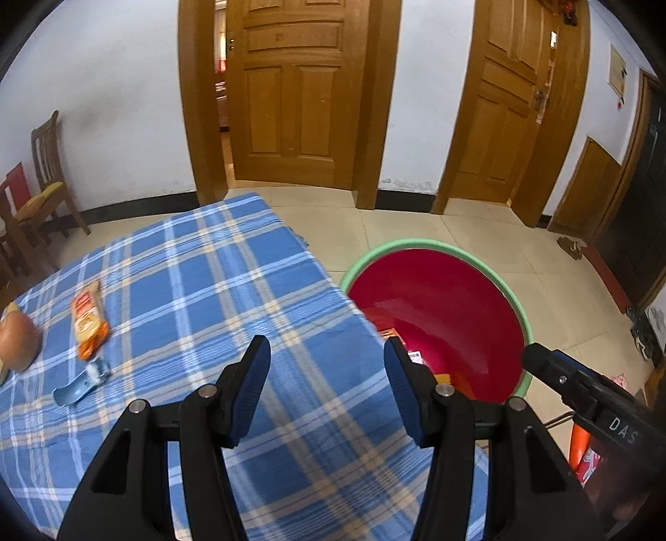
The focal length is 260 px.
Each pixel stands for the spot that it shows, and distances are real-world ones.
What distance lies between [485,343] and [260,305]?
1.028 ft

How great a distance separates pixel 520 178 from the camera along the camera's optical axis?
57.72 inches

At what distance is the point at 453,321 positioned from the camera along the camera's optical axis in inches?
15.08

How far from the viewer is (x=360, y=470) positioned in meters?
0.133

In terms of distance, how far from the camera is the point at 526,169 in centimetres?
138.1

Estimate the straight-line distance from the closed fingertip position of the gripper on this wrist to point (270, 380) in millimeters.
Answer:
78

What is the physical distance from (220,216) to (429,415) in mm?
341

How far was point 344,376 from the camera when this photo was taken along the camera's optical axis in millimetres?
184

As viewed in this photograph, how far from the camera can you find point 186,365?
0.576 ft

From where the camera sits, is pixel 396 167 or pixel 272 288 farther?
pixel 396 167

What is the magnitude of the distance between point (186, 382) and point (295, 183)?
151.7 cm

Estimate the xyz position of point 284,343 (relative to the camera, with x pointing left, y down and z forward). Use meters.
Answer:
(0.037, 0.055, 0.200)

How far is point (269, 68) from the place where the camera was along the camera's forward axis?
40.41 inches

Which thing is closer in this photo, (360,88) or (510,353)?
(510,353)

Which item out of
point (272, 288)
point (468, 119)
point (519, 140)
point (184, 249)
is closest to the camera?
point (272, 288)

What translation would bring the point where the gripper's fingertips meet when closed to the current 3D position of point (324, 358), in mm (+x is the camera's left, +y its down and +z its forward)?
(4, 30, 63)

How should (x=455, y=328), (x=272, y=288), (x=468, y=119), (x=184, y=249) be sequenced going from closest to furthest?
(x=272, y=288), (x=184, y=249), (x=455, y=328), (x=468, y=119)

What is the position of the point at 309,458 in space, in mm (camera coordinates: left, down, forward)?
(14, 121, 138)

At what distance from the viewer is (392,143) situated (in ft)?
3.636

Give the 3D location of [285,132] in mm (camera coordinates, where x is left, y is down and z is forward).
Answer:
(258, -831, 1311)

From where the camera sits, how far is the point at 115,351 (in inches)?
6.69

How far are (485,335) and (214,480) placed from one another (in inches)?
14.86

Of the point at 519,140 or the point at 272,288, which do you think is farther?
the point at 519,140

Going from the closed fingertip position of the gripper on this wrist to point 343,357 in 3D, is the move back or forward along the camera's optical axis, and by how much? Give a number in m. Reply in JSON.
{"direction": "forward", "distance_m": 0.064}

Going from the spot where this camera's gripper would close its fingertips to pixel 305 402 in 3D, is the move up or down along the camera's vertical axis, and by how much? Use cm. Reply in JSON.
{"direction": "down", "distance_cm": 5.6}

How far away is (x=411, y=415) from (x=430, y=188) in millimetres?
1442

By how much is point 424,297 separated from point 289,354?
0.265 metres
